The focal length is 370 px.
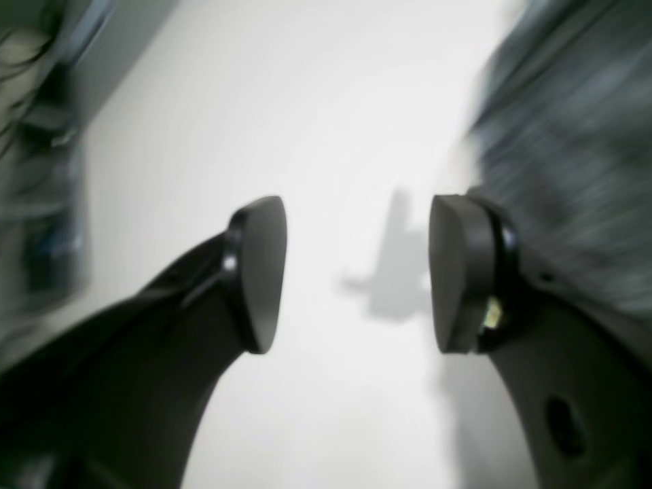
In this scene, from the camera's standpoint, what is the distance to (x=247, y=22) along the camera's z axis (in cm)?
34.1

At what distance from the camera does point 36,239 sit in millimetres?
703

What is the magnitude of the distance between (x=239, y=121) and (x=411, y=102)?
180mm

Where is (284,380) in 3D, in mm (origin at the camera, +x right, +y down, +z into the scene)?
(-31, 106, 290)

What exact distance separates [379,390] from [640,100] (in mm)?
203

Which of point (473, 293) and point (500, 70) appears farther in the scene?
point (500, 70)

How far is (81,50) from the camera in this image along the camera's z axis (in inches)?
24.75

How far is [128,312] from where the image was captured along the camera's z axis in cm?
6.9

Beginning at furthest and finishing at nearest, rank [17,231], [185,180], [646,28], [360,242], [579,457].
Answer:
[17,231] → [185,180] → [360,242] → [646,28] → [579,457]

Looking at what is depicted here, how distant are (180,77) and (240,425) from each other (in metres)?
0.36

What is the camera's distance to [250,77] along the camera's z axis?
33.4 cm

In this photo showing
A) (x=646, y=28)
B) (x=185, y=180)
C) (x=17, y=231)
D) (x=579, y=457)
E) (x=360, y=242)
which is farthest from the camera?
(x=17, y=231)

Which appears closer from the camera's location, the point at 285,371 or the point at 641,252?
the point at 641,252

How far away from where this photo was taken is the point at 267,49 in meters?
0.32

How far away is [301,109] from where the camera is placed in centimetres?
28.7

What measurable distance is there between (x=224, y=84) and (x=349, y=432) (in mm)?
320

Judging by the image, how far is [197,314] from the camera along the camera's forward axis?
0.08 meters

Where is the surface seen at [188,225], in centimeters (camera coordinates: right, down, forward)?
(-13.9, -1.9, 39.9)

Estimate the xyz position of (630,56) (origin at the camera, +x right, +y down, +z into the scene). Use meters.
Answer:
(0.132, -0.082, 0.145)

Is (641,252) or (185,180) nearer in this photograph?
(641,252)

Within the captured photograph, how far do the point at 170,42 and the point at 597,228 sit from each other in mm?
465

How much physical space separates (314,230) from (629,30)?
0.21 m

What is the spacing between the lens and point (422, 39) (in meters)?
0.21
